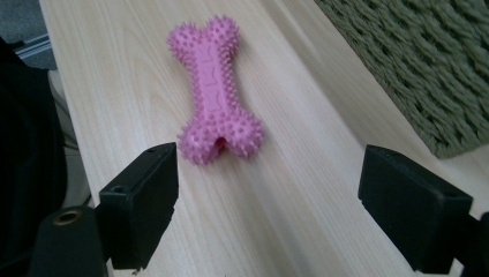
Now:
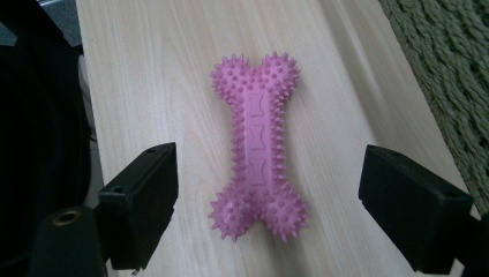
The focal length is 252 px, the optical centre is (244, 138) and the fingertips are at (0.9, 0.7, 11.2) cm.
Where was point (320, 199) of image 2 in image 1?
[274, 127]
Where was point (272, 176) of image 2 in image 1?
[226, 101]
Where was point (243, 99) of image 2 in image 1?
[195, 51]
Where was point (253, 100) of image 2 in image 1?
[202, 51]
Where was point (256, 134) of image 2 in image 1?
[208, 73]
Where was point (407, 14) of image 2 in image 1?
out of view
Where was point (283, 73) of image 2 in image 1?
[224, 28]
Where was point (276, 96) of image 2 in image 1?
[221, 46]
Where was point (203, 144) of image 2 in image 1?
[168, 103]
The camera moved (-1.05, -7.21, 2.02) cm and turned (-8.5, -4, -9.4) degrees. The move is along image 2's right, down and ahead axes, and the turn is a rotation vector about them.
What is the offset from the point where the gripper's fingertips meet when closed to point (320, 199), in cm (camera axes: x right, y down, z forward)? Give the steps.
In image 1: (274, 127)
Lens distortion: small
With the camera's turn undone = (274, 127) rotated by (8.5, 4, 9.4) degrees = (297, 96)
Parallax in y = 96 - 199 = -103 px
Pixels from centre = 96 - 138 = -42 px
Depth = (focal length × move down - pixels from centre × move ahead) / parallax = (252 × (-7.21) - (-42) × 2.02) / (-103) = (-1816.92 - (-84.84)) / (-103) = -1732.08 / (-103) = 16.8 cm
Right of the camera = (x - centre x) × depth / focal length = (320 - 244) × 16.8 / 252 = 5.1 cm
Down from the camera = (y - centre y) × depth / focal length = (199 - 138) × 16.8 / 252 = 4.1 cm
From the fingertips = (right, down, depth) - fingertips = (5.1, 4.1, 16.8) - (0.9, 0.7, 11.2) = (4.2, 3.4, 5.6) cm
Between the fingers? no
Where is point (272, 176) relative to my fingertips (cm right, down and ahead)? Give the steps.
In image 1: (226, 101)
Lens distortion: small
With the camera's turn undone = (226, 101) rotated by (8.5, 4, 9.4) degrees = (253, 61)
Parallax in y = 61 - 176 = -115 px
Pixels from centre = 61 - 138 = -77 px
Depth = (focal length × move down - pixels from centre × move ahead) / parallax = (252 × (-7.21) - (-77) × 2.02) / (-115) = (-1816.92 - (-155.54)) / (-115) = -1661.38 / (-115) = 14.4 cm
Right of the camera = (x - centre x) × depth / focal length = (272 - 244) × 14.4 / 252 = 1.6 cm
Down from the camera = (y - centre y) × depth / focal length = (176 - 138) × 14.4 / 252 = 2.2 cm
From the fingertips = (right, down, depth) - fingertips = (1.6, 2.2, 14.4) - (0.9, 0.7, 11.2) = (0.7, 1.5, 3.2) cm
Between the fingers? no
